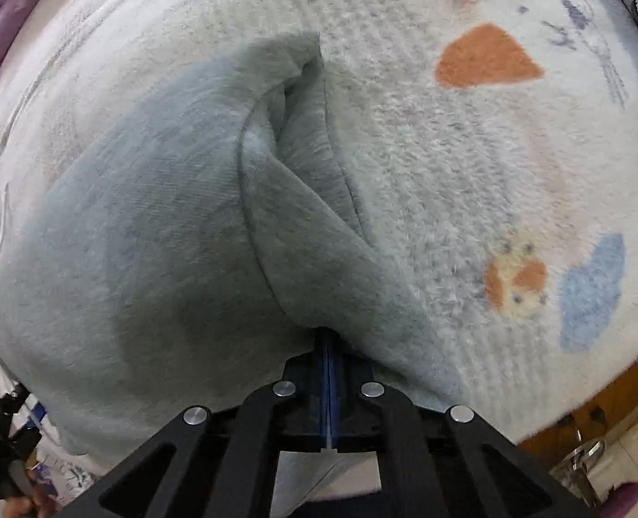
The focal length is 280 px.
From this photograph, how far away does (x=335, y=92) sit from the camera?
12.0 centimetres

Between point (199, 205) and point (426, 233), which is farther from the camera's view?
point (426, 233)

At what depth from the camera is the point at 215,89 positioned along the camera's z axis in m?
0.099

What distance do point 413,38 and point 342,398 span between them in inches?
6.58

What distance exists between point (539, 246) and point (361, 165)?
0.102 m

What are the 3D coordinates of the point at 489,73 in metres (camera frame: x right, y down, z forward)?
(0.091, -0.101, 0.107)

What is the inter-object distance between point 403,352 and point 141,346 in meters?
0.109

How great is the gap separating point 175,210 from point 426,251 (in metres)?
0.110

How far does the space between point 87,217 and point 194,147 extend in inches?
2.68

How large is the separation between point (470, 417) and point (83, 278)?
163 mm

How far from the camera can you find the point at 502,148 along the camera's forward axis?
0.366 feet

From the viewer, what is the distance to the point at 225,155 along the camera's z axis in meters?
0.097

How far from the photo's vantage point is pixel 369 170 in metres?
0.126

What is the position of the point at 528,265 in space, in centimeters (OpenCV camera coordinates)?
(10.8, 0.3, 11.7)

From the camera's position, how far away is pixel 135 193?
9.8 centimetres

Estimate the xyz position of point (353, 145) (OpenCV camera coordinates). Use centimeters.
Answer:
(1.6, -5.3, 12.5)

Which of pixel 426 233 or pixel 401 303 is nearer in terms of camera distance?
pixel 401 303

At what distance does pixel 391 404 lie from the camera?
0.069 meters

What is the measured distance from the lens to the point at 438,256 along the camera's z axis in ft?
0.413

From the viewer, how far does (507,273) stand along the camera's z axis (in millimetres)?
120
